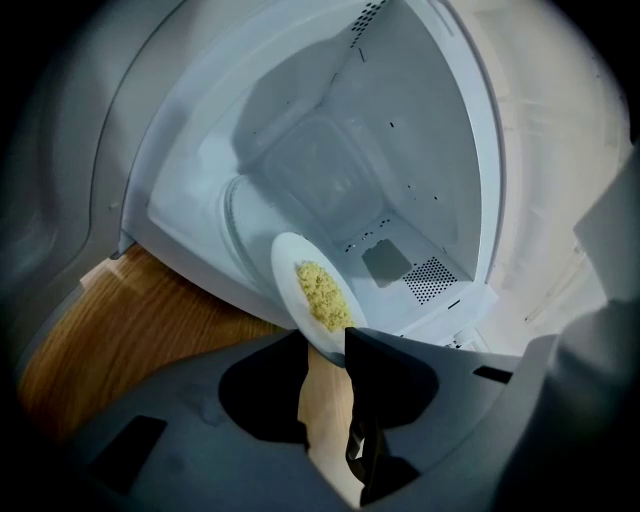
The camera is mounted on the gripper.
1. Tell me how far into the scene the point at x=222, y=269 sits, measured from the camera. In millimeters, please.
I'd say 97 millimeters.
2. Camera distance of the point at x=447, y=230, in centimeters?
Somewhere near 18.1 centimeters.
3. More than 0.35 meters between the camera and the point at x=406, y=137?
No
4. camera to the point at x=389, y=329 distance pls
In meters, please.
I'd estimate 0.197 meters.
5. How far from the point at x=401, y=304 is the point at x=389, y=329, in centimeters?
~4.2 centimeters
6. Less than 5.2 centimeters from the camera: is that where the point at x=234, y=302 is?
No
